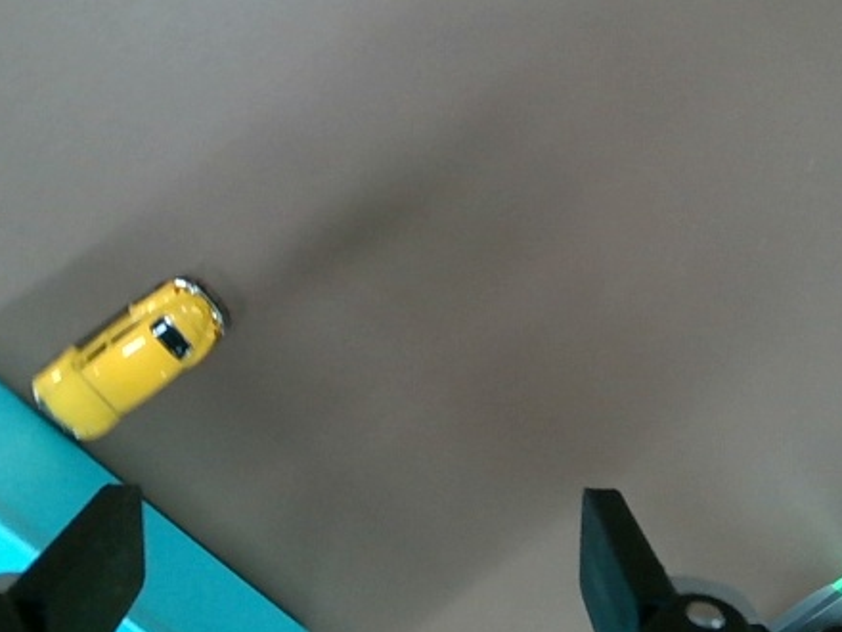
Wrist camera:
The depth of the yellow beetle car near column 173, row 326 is 39.3 cm.
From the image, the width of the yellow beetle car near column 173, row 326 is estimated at 4.5 cm.
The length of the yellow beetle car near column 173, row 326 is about 10.6 cm.
